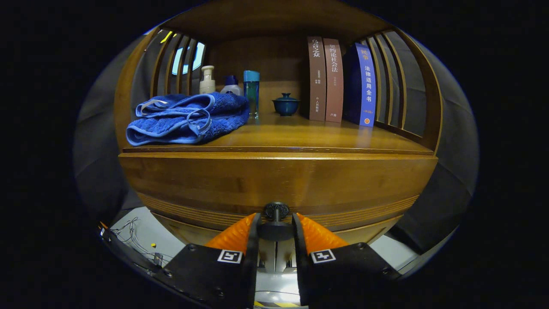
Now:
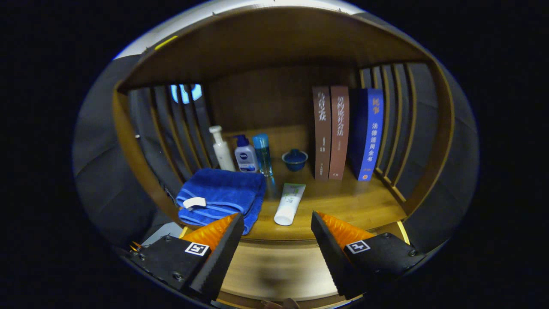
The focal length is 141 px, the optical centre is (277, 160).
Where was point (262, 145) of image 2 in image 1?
[252, 79]
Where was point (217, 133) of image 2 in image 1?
[208, 70]
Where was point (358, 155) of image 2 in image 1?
[355, 99]
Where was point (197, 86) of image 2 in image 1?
[201, 45]
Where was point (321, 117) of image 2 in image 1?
[316, 55]
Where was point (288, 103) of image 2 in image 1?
[282, 62]
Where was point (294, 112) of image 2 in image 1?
[287, 69]
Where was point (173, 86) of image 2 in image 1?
[186, 36]
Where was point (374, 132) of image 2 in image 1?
[367, 73]
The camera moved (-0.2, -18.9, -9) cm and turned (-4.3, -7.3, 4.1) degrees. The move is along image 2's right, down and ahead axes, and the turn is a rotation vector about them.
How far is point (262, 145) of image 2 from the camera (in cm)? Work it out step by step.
In image 1: (252, 79)
Lens distortion: too large to triangulate
Depth ~ 35.3 cm
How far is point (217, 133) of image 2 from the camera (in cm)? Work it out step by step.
In image 1: (208, 70)
Lens distortion: too large to triangulate
Depth ~ 35.5 cm
